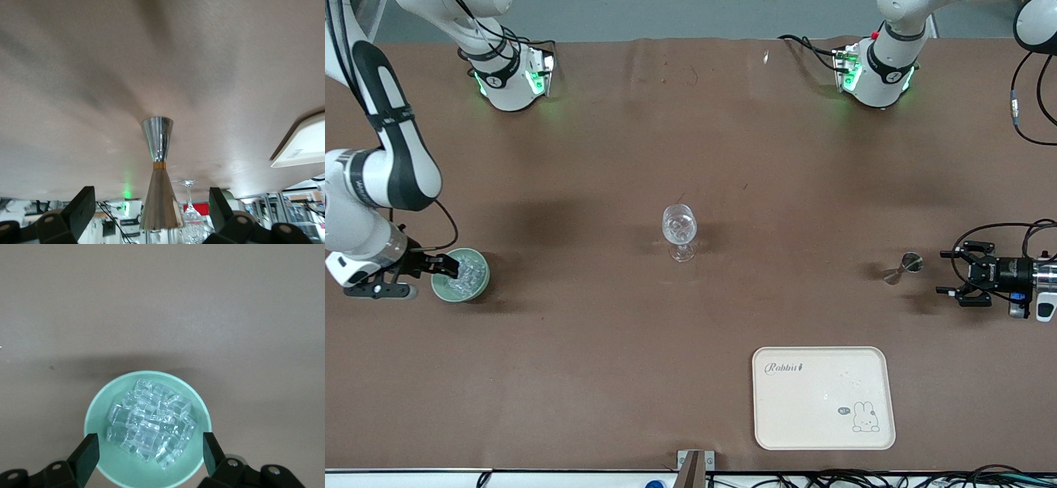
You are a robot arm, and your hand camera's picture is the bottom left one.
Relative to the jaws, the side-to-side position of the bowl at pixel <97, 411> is 6.2 cm to the left.
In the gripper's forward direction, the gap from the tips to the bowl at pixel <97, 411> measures 5.4 cm.
